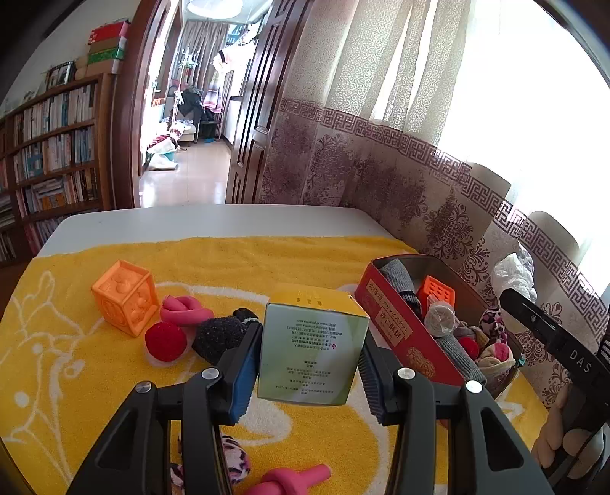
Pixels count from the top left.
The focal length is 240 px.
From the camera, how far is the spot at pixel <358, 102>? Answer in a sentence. The camera is separated from the spot at pixel <358, 102> by 0.467 m.
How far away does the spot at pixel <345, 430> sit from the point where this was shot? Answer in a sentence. In this image, the depth of the spot at pixel <345, 430> is roughly 0.174 m.
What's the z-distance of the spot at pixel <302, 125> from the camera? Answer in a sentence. The depth of the spot at pixel <302, 125> is 0.679 m.
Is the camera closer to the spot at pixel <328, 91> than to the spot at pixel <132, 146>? yes
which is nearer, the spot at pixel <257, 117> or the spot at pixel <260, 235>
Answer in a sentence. Out of the spot at pixel <257, 117> and the spot at pixel <260, 235>, closest to the camera is the spot at pixel <260, 235>.
